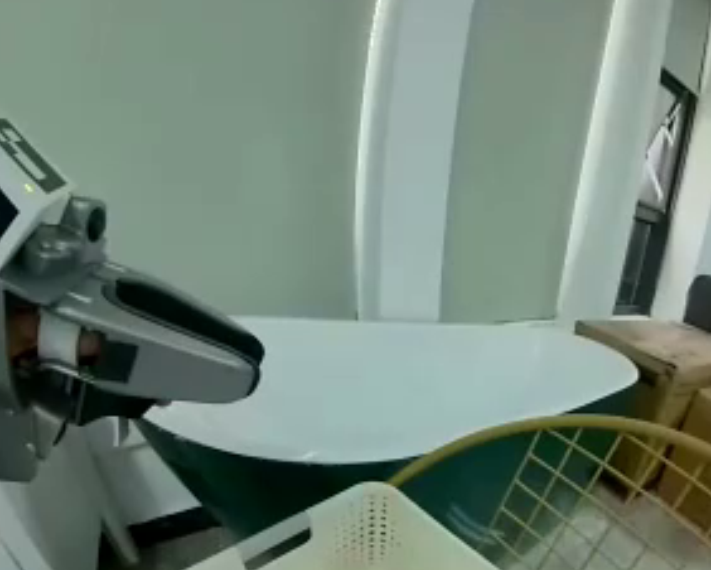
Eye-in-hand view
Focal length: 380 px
Operator: Would you say the spot at pixel (679,329) lies more than 8 ft from where the camera is? (Y/N)
Robot: N
Operator: depth of the spot at pixel (533,89) relative to the spot at pixel (437,84), how much more
Robot: around 0.8 ft
Operator: Find the real distance, not the image one, between the spot at pixel (245,374) and the spot at pixel (533,89).
Robot: around 4.9 ft
